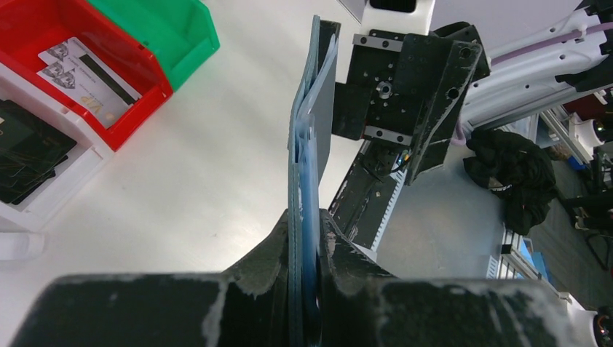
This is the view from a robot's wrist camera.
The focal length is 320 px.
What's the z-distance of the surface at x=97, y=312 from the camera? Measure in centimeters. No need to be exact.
3 centimeters

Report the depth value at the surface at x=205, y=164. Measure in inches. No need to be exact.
19 inches

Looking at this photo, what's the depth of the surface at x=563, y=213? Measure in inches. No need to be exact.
118 inches

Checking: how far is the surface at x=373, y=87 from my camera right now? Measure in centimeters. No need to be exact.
30 centimeters

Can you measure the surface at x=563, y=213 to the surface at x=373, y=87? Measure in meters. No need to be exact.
3.67 meters

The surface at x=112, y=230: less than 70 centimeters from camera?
yep

